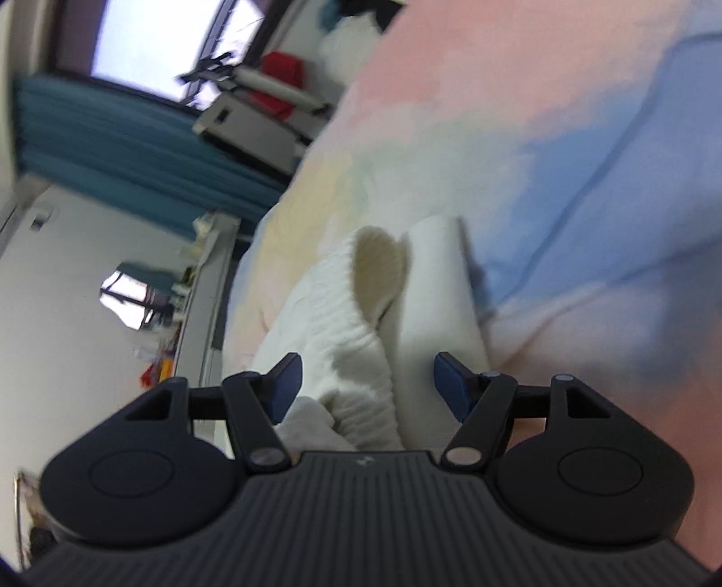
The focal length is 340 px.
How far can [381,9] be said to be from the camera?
75.3 cm

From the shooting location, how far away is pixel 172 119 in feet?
4.83

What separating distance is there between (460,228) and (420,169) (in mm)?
84

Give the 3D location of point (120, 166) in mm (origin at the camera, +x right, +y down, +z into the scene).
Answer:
(-1537, -721, 1566)

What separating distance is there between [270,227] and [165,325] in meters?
1.52

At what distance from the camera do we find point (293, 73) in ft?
4.28

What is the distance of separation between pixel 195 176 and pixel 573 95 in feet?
6.60

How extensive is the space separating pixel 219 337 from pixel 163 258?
87.6 centimetres

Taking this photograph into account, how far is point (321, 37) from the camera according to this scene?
48.04 inches

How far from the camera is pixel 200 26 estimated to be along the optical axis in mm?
1248

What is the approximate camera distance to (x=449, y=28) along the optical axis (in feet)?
0.88

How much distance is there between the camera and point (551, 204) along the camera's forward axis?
16.0cm

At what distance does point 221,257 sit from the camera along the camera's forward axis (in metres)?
1.79

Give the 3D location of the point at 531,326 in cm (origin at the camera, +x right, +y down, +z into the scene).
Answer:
(8.1, 2.2, 15.1)

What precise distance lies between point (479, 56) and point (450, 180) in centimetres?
12.3

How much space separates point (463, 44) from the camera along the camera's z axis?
0.809 feet

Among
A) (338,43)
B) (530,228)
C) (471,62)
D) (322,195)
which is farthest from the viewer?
(338,43)

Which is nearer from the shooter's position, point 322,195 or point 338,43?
point 322,195

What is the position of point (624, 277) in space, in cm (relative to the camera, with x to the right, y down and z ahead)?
(11.3, -0.2, 11.6)

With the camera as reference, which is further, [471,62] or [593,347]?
[471,62]

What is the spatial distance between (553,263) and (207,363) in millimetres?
1612

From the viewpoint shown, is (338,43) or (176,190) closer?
(338,43)

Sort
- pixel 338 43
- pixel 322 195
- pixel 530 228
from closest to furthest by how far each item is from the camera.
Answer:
1. pixel 530 228
2. pixel 322 195
3. pixel 338 43
